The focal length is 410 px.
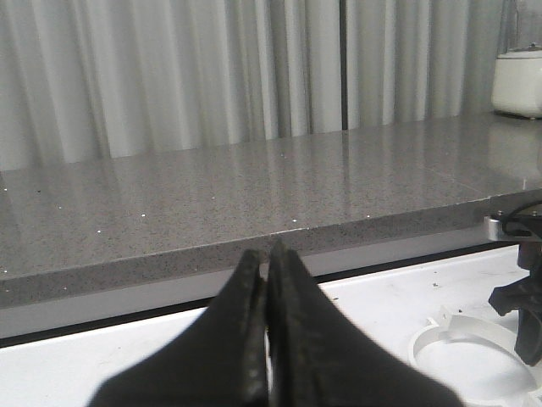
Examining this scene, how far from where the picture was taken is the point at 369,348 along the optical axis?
66 mm

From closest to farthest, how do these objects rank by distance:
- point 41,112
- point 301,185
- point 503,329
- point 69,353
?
point 503,329, point 69,353, point 301,185, point 41,112

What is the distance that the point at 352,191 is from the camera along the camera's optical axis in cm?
73.8

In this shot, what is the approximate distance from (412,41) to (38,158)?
3.692 feet

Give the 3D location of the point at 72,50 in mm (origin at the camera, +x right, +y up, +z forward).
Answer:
(-511, 343, 1073)

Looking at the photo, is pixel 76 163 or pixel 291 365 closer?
pixel 291 365

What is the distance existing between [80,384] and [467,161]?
2.516 ft

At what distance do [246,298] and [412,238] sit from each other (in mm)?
616

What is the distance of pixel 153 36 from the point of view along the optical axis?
1107 millimetres

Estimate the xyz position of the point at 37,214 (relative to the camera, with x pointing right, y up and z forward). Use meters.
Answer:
(-0.423, -0.053, 0.757)

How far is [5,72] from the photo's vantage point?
1.035 metres

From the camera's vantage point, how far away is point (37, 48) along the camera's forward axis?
1041 mm

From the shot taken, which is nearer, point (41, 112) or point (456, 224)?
point (456, 224)

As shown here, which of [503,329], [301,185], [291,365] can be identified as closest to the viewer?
[291,365]

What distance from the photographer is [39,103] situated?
108.4 cm

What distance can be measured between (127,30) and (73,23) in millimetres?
130

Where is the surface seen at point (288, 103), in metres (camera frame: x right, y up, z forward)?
(0.050, 0.245, 1.247)

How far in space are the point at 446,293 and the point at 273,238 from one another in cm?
25.3

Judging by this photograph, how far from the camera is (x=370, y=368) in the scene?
2.38 inches

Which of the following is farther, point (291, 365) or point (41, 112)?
point (41, 112)

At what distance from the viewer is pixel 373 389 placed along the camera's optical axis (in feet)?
0.181

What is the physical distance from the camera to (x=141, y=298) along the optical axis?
1.911ft

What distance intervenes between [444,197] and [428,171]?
14.7 cm
